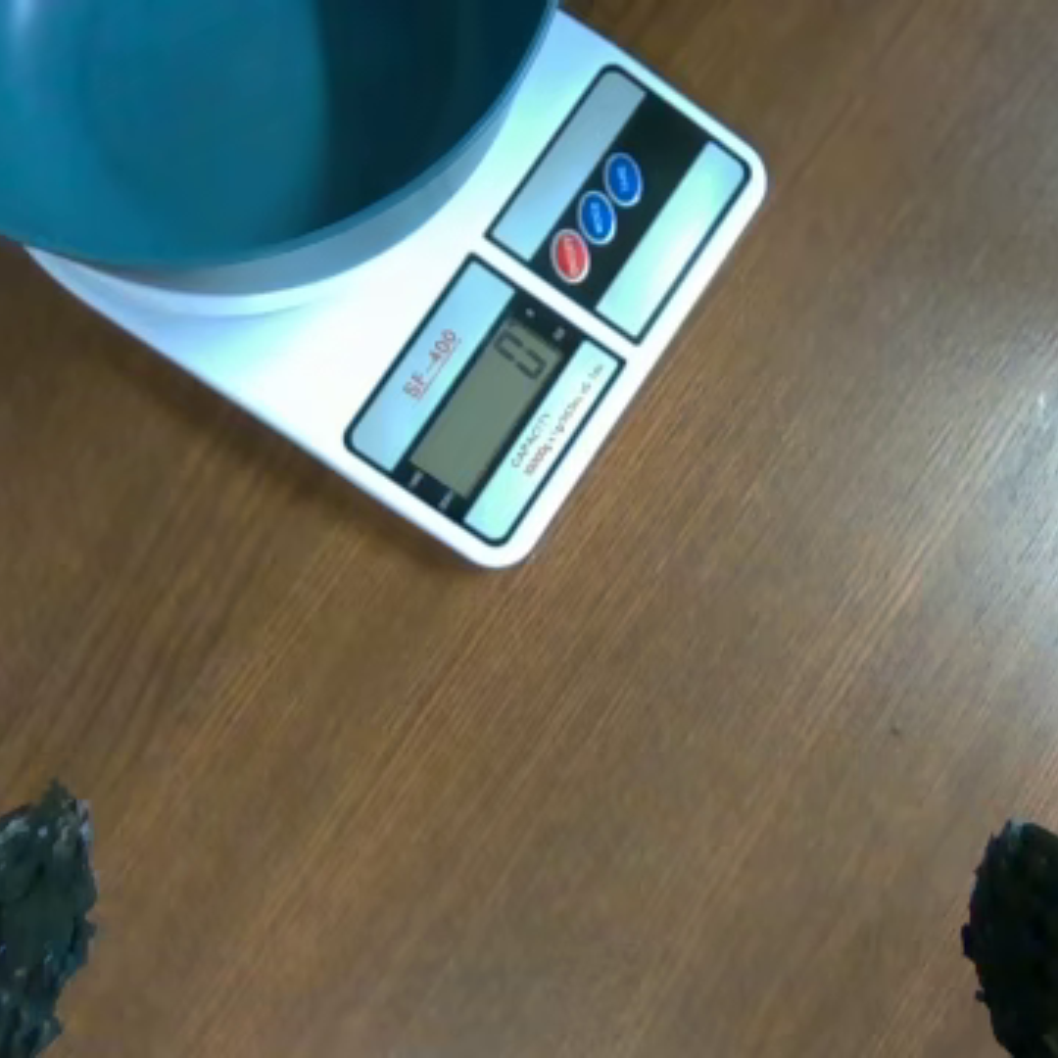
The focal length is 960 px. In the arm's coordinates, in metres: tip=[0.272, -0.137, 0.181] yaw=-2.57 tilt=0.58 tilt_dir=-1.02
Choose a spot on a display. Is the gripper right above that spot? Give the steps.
Display: at (518, 365)
Where the gripper would land: (535, 725)
Gap right in the image ~ -0.005 m
Gap up in the image ~ 0.104 m
Image right, in the arm's axes = (cos(yaw), sin(yaw)) = (cos(-2.57), sin(-2.57)) = (-0.841, -0.541)
Image up, in the arm's axes = (-sin(yaw), cos(yaw)) = (0.541, -0.841)
Move = gap right * image right + gap up * image up = -0.005 * (-0.841, -0.541) + 0.104 * (0.541, -0.841) = (0.060, -0.085) m
Goal = tip + move = (0.272, -0.137) + (0.060, -0.085) = (0.332, -0.222) m
Length of the move = sqrt(0.060**2 + (-0.085)**2) = 0.104 m
Lined up (within 0.02 m)? 0.104 >= 0.02, so no
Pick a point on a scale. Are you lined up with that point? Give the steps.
Scale: at (445, 371)
Where the gripper would land: (535, 725)
Gap right in the image ~ -0.027 m
Gap up in the image ~ 0.102 m
Image right, in the arm's axes = (cos(yaw), sin(yaw)) = (cos(-2.57), sin(-2.57)) = (-0.841, -0.541)
Image up, in the arm's axes = (-sin(yaw), cos(yaw)) = (0.541, -0.841)
Move = gap right * image right + gap up * image up = -0.027 * (-0.841, -0.541) + 0.102 * (0.541, -0.841) = (0.078, -0.071) m
Goal = tip + move = (0.272, -0.137) + (0.078, -0.071) = (0.350, -0.208) m
Length of the move = sqrt(0.078**2 + (-0.071)**2) = 0.105 m
Lined up (within 0.02 m)? 0.105 >= 0.02, so no
